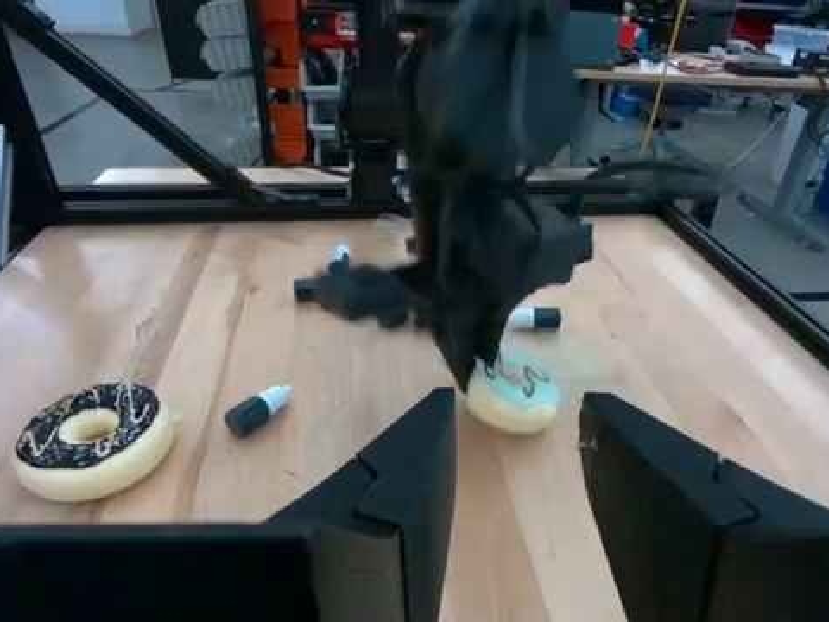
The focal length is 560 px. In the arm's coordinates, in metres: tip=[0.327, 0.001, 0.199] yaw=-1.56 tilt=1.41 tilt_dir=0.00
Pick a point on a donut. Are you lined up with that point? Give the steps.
Donut: at (92, 443)
Spot straight below the gripper: below the image
Error right in the image ≈ -0.220 m
Error up in the image ≈ 0.154 m
Image right, in the arm's axes = (cos(yaw), sin(yaw)) = (cos(-1.56), sin(-1.56)) = (0.011, -1.000)
Image up, in the arm's axes = (-sin(yaw), cos(yaw)) = (1.000, 0.011)
Move = error right * image right + error up * image up = -0.220 * (0.011, -1.000) + 0.154 * (1.000, 0.011) = (0.152, 0.222) m
Target = tip + move = (0.327, 0.001) + (0.152, 0.222) = (0.479, 0.223) m
Length of the move = sqrt(0.152^2 + 0.222^2) = 0.269 m
Lined up (within 0.02 m)? 0.269 >= 0.02, so no
